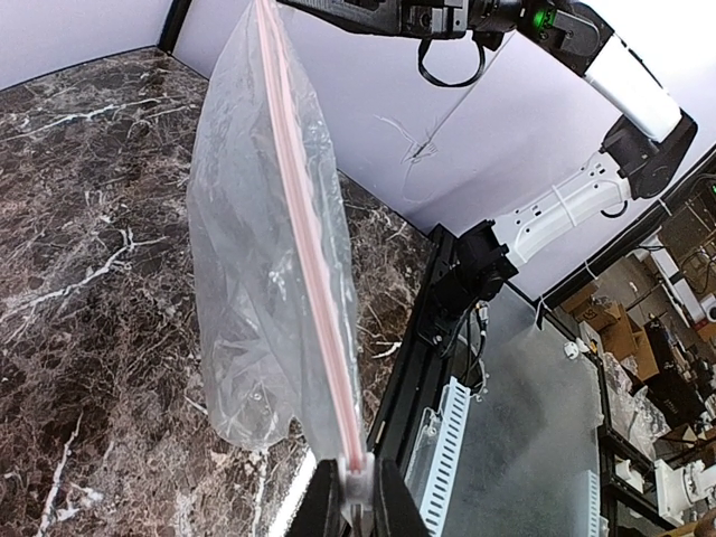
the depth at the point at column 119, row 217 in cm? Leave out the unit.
38
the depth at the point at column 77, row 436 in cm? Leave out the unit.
24
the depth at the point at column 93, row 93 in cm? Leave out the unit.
47
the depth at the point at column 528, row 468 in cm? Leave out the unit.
47
